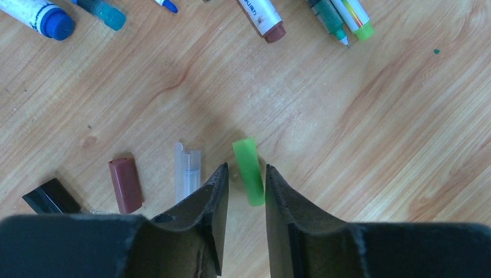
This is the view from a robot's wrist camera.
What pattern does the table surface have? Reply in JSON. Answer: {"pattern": "wood grain"}
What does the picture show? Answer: A black gripper is over a wooden surface with a green cap between its fingers and markers and other caps scattered around.
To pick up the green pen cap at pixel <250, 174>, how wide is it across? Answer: Approximately 1.2 cm.
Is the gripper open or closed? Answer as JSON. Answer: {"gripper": "partly open"}
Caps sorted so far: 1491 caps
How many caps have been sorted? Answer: 1491 caps
